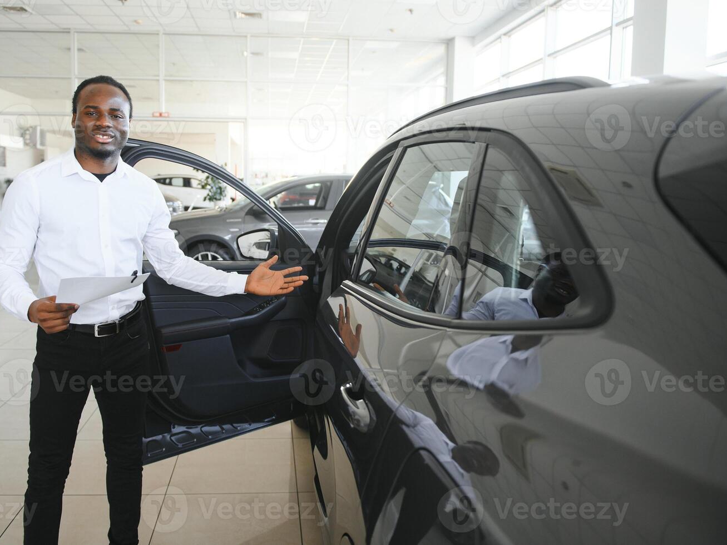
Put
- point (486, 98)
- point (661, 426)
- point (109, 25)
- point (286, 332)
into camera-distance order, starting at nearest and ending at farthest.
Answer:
point (661, 426) < point (486, 98) < point (286, 332) < point (109, 25)

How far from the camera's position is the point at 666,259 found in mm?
686

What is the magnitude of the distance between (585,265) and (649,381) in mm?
179

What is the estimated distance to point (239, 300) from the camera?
7.52 ft

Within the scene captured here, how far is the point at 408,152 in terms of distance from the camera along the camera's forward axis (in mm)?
1529

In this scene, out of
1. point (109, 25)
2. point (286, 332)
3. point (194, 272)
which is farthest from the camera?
point (109, 25)

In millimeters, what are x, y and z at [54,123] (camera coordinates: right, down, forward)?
(-5651, -2734, 10560)

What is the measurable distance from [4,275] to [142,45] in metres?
10.5

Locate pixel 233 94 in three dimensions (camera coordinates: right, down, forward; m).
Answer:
(-2.51, -3.44, 11.21)

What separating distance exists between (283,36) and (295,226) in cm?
560

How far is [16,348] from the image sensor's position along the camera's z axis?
4760mm

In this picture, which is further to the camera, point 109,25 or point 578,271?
point 109,25

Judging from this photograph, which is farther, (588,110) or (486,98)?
(486,98)

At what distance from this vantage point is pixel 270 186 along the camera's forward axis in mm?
7061

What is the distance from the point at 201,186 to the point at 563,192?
830 cm

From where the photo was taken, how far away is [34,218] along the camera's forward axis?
166 cm

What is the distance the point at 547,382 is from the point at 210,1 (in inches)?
376

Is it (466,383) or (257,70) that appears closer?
(466,383)

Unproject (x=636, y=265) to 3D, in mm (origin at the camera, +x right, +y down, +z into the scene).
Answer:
(328, -8, 707)

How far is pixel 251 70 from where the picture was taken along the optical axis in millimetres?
11193

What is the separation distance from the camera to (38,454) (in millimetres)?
1724

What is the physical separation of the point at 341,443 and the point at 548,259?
2.39 feet

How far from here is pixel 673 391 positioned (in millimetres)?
619
